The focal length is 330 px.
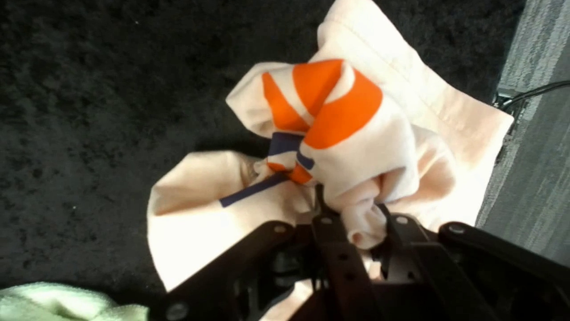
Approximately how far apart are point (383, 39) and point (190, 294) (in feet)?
0.512

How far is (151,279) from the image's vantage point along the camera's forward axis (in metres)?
0.230

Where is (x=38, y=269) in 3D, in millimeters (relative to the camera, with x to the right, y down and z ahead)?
(-165, 71, 217)

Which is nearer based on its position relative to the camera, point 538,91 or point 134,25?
point 134,25

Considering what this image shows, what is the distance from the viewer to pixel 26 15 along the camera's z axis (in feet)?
0.540

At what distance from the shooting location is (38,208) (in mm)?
203

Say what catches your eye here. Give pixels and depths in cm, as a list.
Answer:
- peach printed cloth [373,142]: 13.5 cm

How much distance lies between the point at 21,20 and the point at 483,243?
23.1 cm

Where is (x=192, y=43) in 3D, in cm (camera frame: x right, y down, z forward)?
(-5.1, -6.4, 17.7)

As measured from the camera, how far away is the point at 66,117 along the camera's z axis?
18.5cm

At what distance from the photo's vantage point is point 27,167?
7.59 inches

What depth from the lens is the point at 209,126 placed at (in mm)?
195

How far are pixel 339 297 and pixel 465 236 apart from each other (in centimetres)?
6.3

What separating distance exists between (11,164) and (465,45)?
27.5 centimetres

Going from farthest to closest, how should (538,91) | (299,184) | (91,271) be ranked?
(538,91) > (91,271) > (299,184)

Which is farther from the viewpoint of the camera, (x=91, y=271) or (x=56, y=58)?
(x=91, y=271)

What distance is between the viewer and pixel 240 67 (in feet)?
0.606

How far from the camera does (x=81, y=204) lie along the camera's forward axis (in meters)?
0.205
